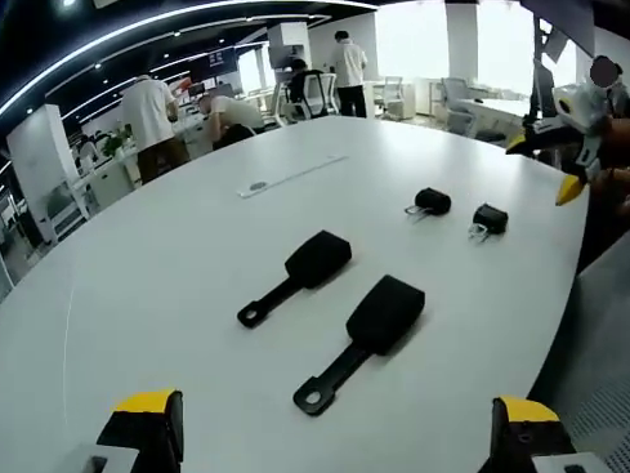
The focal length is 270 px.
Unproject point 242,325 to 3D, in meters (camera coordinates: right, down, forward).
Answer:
(-0.083, 0.098, 0.290)

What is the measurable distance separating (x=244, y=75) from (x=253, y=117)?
108.85 inches

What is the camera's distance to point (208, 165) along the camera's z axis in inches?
33.00

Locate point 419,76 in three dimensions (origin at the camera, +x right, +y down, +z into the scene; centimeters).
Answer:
(168.8, -277.3, 383.4)

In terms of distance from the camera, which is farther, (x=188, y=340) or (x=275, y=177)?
(x=275, y=177)

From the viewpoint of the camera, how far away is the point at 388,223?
405 millimetres

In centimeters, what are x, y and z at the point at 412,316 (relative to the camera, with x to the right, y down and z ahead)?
(9.4, 7.6, 24.3)

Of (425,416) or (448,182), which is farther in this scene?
(448,182)

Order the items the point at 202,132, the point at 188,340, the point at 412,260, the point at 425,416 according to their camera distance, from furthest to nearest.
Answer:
the point at 202,132 → the point at 412,260 → the point at 188,340 → the point at 425,416

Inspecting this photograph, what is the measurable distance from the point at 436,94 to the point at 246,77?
330.7 cm

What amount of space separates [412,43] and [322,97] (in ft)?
8.069

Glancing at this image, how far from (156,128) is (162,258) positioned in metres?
2.347

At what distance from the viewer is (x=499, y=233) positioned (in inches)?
13.69

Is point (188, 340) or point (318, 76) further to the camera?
point (318, 76)

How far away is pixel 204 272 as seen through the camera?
0.379 metres

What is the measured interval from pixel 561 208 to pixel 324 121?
0.933 metres

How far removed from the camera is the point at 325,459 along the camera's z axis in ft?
0.530

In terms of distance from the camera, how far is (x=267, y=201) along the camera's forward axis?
52.8cm

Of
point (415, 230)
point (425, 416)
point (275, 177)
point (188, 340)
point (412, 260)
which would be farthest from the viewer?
point (275, 177)

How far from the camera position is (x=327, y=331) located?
0.266 meters

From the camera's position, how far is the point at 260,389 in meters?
0.222

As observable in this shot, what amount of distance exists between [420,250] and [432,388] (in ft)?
0.630

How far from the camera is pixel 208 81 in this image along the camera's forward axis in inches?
164.33
